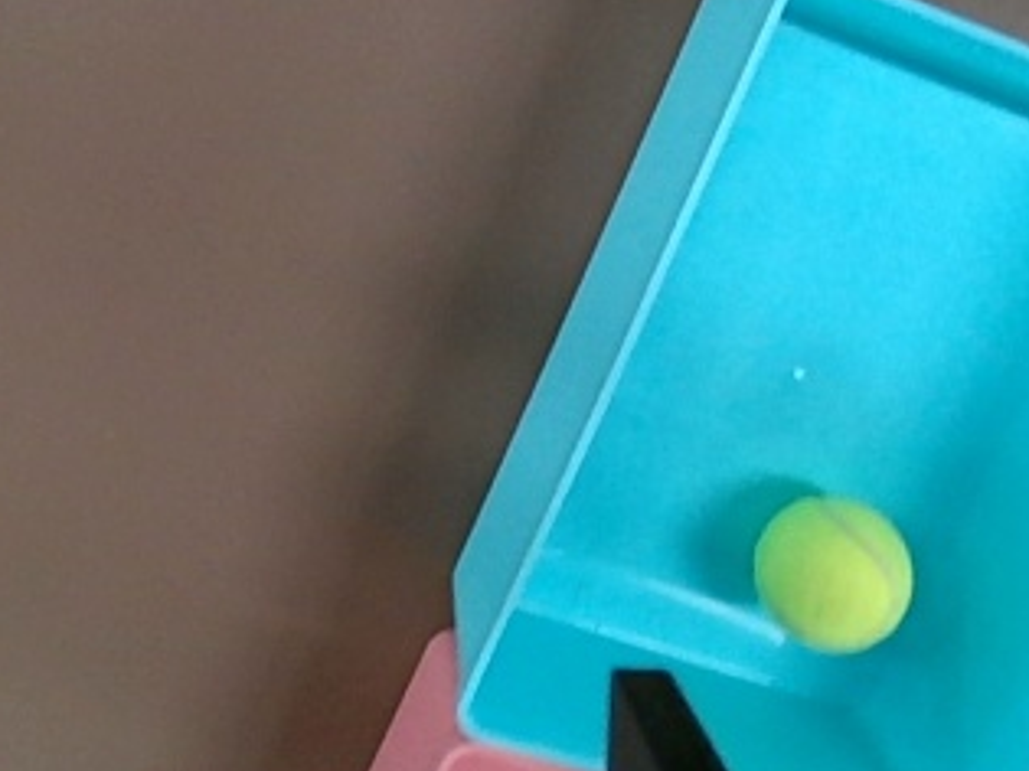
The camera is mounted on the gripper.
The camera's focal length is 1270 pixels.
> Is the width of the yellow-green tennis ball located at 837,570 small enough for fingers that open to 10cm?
yes
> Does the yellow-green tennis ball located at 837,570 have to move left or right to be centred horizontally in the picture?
left
